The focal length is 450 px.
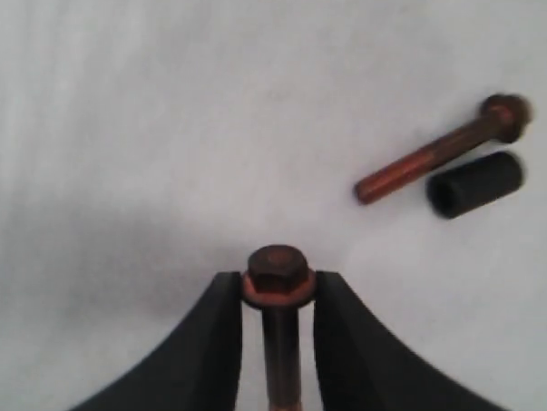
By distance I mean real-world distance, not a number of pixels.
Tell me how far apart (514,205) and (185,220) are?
0.147 m

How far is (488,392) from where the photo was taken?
0.213m

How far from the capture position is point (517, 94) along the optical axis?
0.174m

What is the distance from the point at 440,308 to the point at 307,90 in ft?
0.363

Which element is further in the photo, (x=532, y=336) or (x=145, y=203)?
(x=532, y=336)

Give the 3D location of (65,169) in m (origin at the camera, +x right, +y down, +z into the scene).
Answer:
(-0.061, -0.011, 0.132)

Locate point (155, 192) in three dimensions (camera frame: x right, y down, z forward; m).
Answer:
(-0.038, -0.004, 0.143)

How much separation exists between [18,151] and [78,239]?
0.099ft

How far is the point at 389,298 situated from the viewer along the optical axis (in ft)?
0.607

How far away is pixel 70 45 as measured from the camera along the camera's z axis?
12.6cm

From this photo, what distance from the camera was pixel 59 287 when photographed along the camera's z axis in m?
0.137

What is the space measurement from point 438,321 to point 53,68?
175mm

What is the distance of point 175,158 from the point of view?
0.470ft

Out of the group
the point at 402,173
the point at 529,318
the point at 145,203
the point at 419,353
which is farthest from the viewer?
the point at 529,318

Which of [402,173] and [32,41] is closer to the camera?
[32,41]

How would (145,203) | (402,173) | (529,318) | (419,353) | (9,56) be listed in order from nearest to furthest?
(9,56)
(145,203)
(402,173)
(419,353)
(529,318)

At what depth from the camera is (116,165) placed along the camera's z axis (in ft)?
0.449

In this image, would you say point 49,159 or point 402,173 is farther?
point 402,173

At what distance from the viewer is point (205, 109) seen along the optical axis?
0.144m

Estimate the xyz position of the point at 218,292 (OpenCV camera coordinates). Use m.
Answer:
(-0.013, 0.020, 0.103)

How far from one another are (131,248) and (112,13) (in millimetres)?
71

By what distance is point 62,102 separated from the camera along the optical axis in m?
0.128
